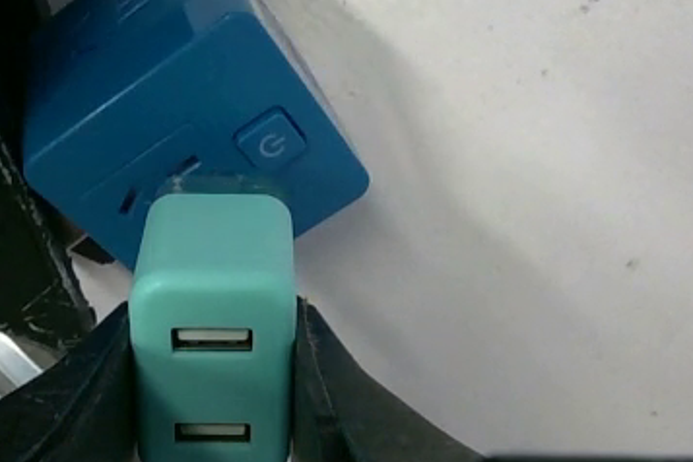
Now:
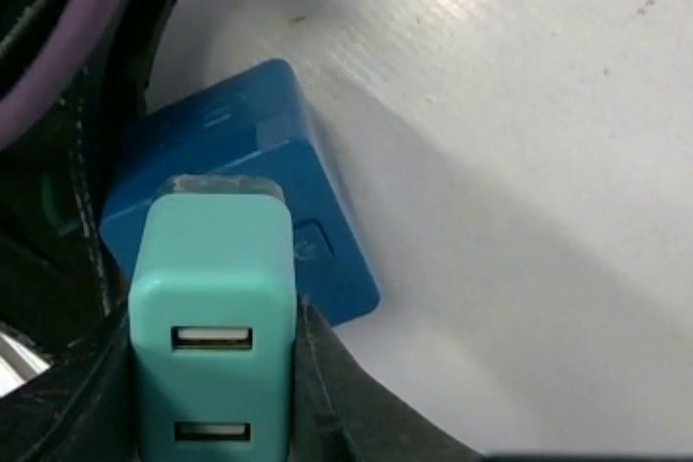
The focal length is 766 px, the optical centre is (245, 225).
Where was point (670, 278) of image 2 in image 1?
[596, 297]
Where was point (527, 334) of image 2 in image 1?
[446, 353]
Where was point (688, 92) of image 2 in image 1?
[627, 100]
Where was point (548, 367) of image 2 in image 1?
[466, 388]
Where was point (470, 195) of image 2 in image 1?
[393, 201]
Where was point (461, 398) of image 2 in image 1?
hidden
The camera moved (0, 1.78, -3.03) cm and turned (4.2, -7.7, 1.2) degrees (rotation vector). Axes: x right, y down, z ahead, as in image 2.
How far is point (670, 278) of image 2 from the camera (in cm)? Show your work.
Same point in image 1: (596, 297)
Lens distortion: small
Corrected for the turn = (596, 297) rotated by (-4.2, 7.7, -1.2) degrees = (736, 353)
Parallax in y = 353 - 278 = 75 px
Pixels from centre = 353 - 225 = 128 px
Depth = (focal length · move down - pixels from centre · move ahead) / parallax = (766 · 1.78 - 128 · (-3.03)) / 75 = (1363.48 - (-387.84)) / 75 = 1751.32 / 75 = 23.4 cm
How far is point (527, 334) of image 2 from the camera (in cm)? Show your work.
Same point in image 1: (446, 353)
Lens distortion: small
Corrected for the turn = (446, 353) rotated by (-4.2, 7.7, -1.2) degrees = (568, 413)
Parallax in y = 413 - 334 = 79 px
Pixels from centre = 413 - 225 = 188 px
Depth = (focal length · move down - pixels from centre · move ahead) / parallax = (766 · 1.78 - 188 · (-3.03)) / 79 = (1363.48 - (-569.64)) / 79 = 1933.12 / 79 = 24.5 cm
